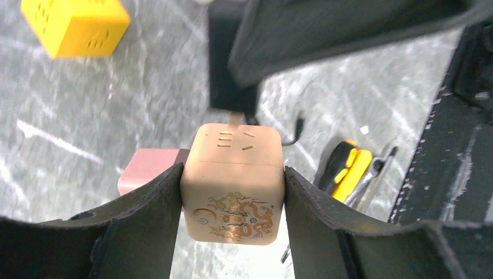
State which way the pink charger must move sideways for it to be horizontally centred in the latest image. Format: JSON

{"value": "right"}

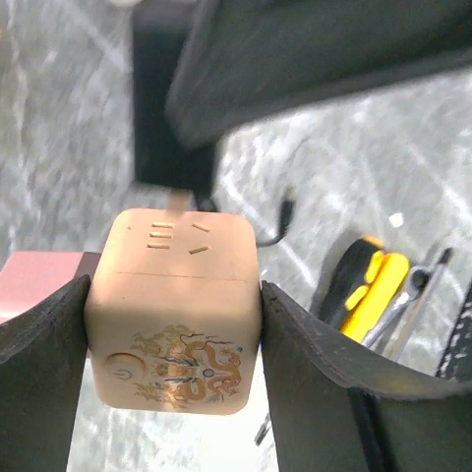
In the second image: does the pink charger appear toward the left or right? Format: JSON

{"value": "left"}

